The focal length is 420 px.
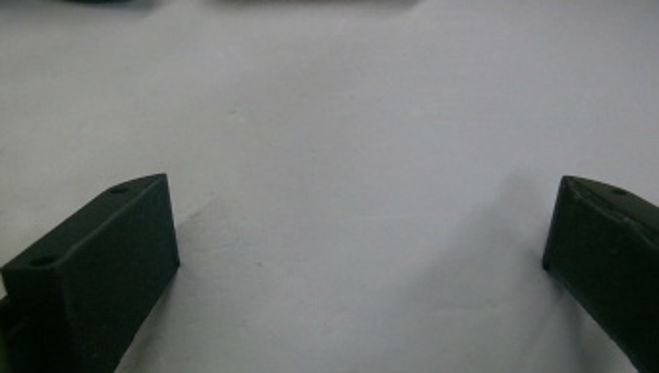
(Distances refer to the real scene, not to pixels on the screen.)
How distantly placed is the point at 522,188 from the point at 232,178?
76mm

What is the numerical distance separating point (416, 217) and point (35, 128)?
0.346 feet

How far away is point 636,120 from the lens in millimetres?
121

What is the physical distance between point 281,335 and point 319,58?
8.1 cm

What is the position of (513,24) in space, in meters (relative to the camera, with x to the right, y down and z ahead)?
(0.060, -0.052, 0.137)

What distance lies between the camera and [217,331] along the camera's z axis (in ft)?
0.300

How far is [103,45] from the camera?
0.425 ft

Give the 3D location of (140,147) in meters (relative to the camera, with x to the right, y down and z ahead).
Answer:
(-0.051, -0.010, 0.113)

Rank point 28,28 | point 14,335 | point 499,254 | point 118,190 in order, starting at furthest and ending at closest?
point 28,28 > point 499,254 > point 118,190 > point 14,335

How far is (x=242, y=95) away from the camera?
0.122 metres

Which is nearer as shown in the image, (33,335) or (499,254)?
(33,335)

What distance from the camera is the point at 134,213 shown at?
75 mm

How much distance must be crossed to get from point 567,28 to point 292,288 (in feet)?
0.397

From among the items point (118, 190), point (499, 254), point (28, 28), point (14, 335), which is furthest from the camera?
point (28, 28)

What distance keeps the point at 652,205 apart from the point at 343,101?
0.077m

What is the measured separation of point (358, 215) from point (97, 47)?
0.095 metres

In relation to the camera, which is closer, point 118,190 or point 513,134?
point 118,190

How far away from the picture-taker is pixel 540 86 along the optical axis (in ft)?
0.412

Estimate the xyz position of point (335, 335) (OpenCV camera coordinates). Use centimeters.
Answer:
(0.1, 3.3, 9.1)

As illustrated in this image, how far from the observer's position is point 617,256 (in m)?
0.071

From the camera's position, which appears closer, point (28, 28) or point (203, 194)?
point (203, 194)

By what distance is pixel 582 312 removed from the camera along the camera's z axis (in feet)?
0.310

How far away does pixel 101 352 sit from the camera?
0.215 ft
